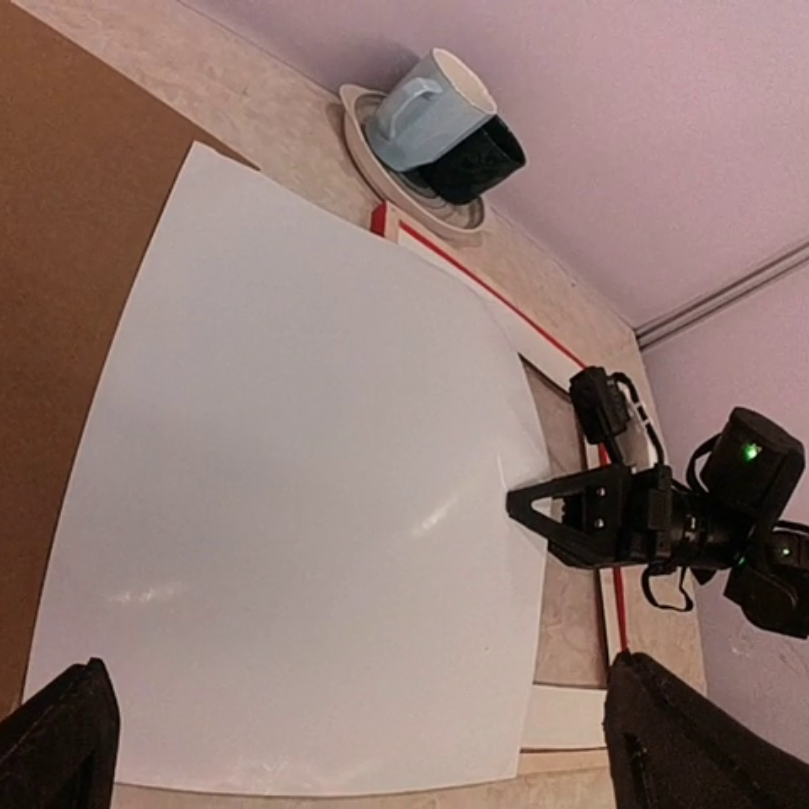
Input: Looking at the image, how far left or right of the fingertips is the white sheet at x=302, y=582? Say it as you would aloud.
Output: Left: twenty-six millimetres
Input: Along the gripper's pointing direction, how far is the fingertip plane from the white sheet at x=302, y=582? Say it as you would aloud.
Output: One hundred seventy-two millimetres
